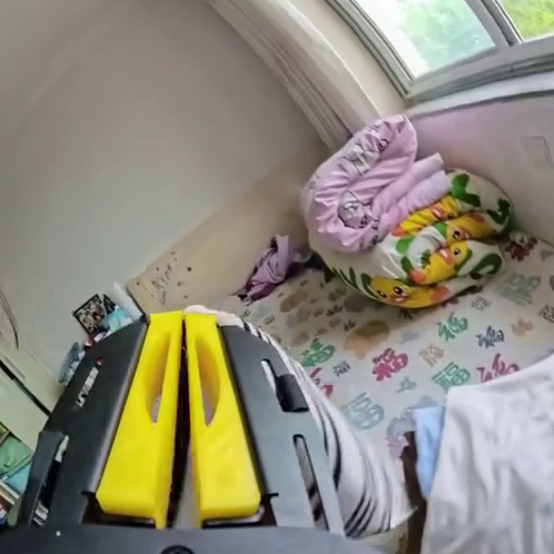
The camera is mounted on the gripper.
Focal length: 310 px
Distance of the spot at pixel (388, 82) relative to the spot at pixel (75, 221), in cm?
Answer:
220.1 cm.
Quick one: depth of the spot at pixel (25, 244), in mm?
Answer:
1920 mm.
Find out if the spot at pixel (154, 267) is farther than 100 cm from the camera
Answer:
Yep.
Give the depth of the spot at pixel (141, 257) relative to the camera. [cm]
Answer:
212.2 cm.
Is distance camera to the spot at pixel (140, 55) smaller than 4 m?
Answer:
Yep.
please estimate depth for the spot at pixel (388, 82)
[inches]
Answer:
57.0 in.
